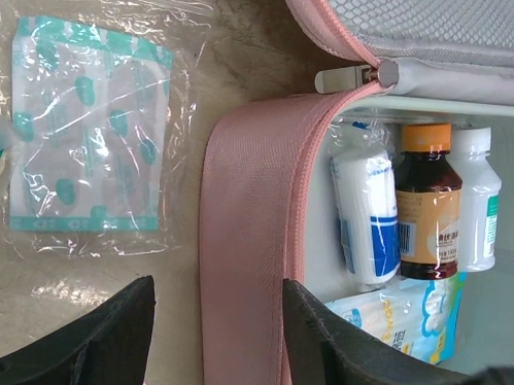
the white bottle near (472, 143) ahead of fingertips along the gripper's pointing direction: 13.6 cm
the orange cap horizontal side vs hand: right
forward gripper travel left to the brown bottle near (429, 185): 9.9 cm
the brown bottle near (429, 185) side relative to gripper (left/right): right
